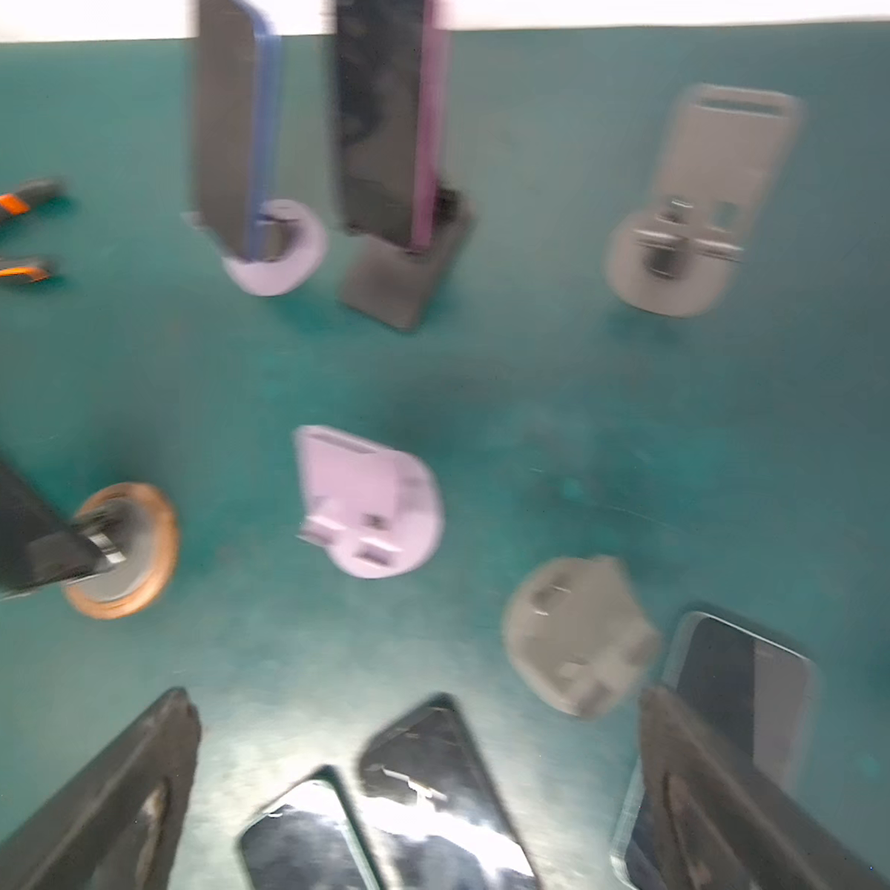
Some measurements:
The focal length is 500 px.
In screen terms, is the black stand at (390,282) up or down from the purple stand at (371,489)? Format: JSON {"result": "up"}
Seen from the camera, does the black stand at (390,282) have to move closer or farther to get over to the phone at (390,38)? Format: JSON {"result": "closer"}
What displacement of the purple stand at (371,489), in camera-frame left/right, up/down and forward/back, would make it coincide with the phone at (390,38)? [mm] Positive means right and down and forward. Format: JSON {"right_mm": 10, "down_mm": -231, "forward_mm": 3}
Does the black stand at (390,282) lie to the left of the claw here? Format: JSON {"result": true}
